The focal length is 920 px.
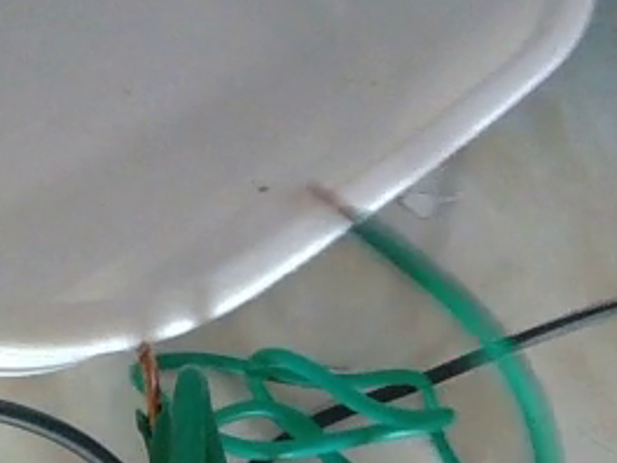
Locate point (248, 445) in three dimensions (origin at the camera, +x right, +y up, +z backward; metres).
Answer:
(-0.012, -0.040, -0.176)

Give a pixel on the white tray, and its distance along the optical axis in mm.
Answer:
(248, 26), 216 mm

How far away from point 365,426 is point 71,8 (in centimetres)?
10.9

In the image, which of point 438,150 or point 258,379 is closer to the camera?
point 438,150

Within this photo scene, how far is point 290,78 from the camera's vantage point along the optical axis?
21.5cm

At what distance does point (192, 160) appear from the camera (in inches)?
7.75

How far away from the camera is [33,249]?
0.174m

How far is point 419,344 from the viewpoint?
0.670ft

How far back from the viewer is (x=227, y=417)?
0.581 ft

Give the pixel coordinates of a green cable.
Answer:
(181, 440)

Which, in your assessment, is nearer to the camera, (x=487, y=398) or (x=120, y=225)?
(x=120, y=225)

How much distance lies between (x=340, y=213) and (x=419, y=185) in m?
0.093

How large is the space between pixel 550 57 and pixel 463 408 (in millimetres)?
79

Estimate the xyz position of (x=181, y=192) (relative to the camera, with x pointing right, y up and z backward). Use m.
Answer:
(-0.027, 0.008, -0.193)

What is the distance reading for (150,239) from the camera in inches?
7.31

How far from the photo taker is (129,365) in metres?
0.176

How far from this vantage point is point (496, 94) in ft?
0.496

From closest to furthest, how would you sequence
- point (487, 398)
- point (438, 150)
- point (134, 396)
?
1. point (438, 150)
2. point (134, 396)
3. point (487, 398)

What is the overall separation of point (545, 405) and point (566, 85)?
0.292 ft
